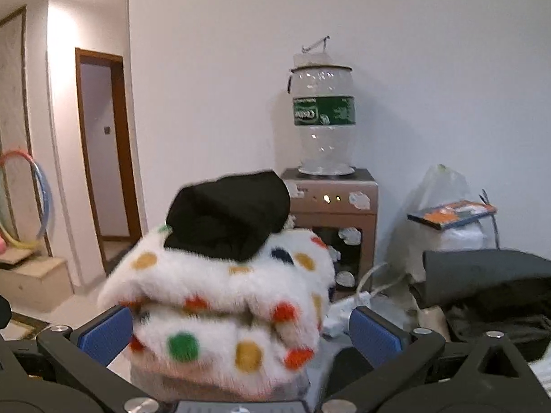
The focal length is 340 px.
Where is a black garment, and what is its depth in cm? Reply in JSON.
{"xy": [224, 217], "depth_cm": 40.8}
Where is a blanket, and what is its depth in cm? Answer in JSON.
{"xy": [237, 327], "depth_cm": 38.2}
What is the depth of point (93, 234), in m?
2.699
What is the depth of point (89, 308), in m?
2.447
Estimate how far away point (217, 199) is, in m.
0.406
